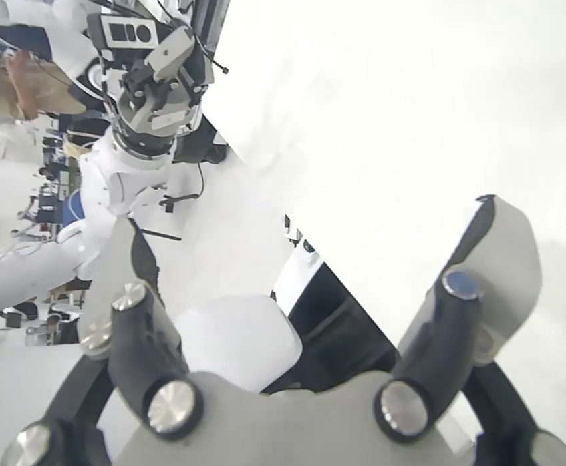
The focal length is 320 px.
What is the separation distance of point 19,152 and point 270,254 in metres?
5.162

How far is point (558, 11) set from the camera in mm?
180

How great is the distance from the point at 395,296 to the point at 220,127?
0.464 metres

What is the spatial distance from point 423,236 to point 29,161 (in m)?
6.322

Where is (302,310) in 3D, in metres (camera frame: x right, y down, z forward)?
(0.069, 0.213, 0.905)

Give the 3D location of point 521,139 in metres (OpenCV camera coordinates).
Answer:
(0.176, -0.070, 0.203)

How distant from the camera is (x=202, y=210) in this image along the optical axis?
2.599 meters

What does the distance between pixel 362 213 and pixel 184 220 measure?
280.1 centimetres

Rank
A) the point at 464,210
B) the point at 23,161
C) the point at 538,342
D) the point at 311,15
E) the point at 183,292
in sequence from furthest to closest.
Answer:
the point at 23,161 > the point at 183,292 > the point at 311,15 > the point at 464,210 > the point at 538,342

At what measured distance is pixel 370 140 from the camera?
0.308 meters

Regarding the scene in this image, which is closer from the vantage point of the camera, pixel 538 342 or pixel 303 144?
pixel 538 342

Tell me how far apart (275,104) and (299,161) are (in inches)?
4.40

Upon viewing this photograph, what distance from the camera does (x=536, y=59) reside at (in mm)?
191

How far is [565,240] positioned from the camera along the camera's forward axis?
0.189 metres

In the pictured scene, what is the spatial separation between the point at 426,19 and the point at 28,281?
715 millimetres

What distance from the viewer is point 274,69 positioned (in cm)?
44.1

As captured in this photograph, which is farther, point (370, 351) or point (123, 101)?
point (370, 351)

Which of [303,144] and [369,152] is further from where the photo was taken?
[303,144]

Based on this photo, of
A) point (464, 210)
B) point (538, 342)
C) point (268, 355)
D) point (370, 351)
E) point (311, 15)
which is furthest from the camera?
point (370, 351)

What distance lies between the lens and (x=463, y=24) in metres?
0.227

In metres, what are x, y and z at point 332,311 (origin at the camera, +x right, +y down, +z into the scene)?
(0.148, 0.206, 0.858)

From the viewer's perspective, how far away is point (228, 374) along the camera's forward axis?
47.9cm

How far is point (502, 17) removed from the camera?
0.205m
